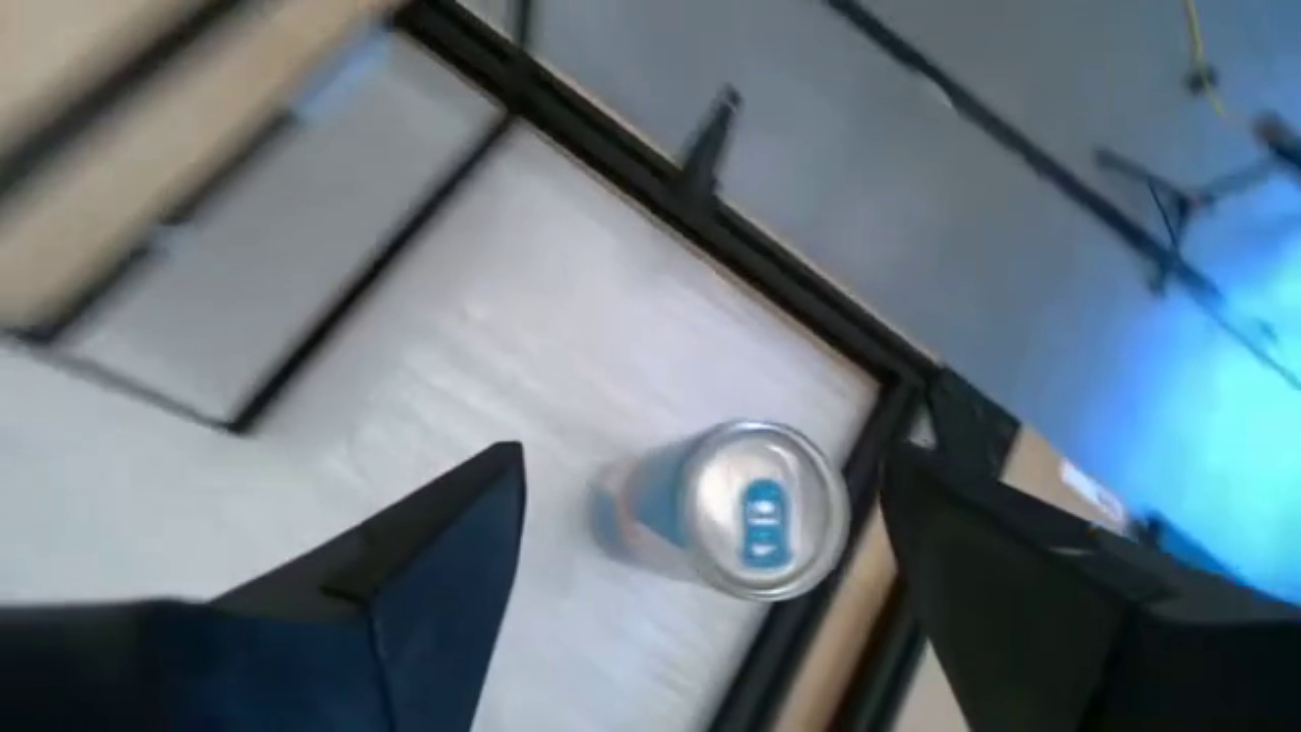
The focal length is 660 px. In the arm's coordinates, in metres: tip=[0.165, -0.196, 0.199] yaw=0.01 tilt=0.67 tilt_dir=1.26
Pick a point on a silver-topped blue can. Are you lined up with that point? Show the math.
Silver-topped blue can: pixel (763, 507)
Spot straight below the gripper: (562, 521)
Gap right in the image ≈ 0.041 m
Gap up in the image ≈ 0.000 m
Image right, in the arm's axes = (cos(yaw), sin(yaw)) = (cos(0.01), sin(0.01)) = (1.000, 0.010)
Image up, in the arm's axes = (-sin(yaw), cos(yaw)) = (-0.010, 1.000)
Move = gap right × image right + gap up × image up = 0.041 × (1.000, 0.010) + 0.000 × (-0.010, 1.000) = (0.041, 0.000) m
Goal = tip + move = (0.165, -0.196) + (0.041, 0.000) = (0.206, -0.196) m
Distance to move = √(0.041² + 0.000²) = 0.041 m
Lined up (within 0.02 m)? 0.041 ≥ 0.02, so no
